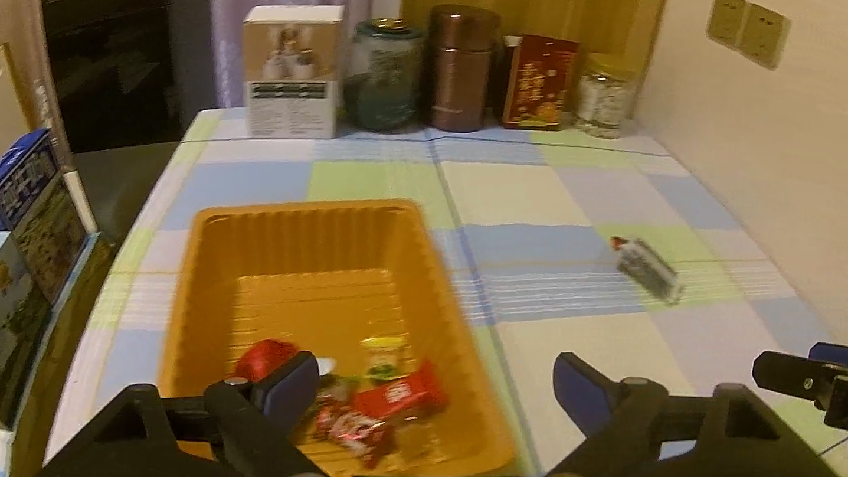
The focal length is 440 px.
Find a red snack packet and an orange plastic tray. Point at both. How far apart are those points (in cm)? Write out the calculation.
Red snack packet: pixel (413, 393), depth ≈ 29.5 cm
Orange plastic tray: pixel (318, 275), depth ≈ 41.4 cm
Gap in the image plane ≈ 12.3 cm
Depth gap = 41.4 - 29.5 = 11.9 cm
Straight-line distance = √(gap in the image plane² + depth gap²) = √(12.3² + 11.9²) = 17.1 cm
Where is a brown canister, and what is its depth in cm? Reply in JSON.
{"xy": [463, 33], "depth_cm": 59.6}
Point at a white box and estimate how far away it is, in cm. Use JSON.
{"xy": [289, 44], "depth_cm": 52.3}
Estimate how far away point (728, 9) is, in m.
0.528
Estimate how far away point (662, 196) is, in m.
0.617
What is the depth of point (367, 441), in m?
0.272
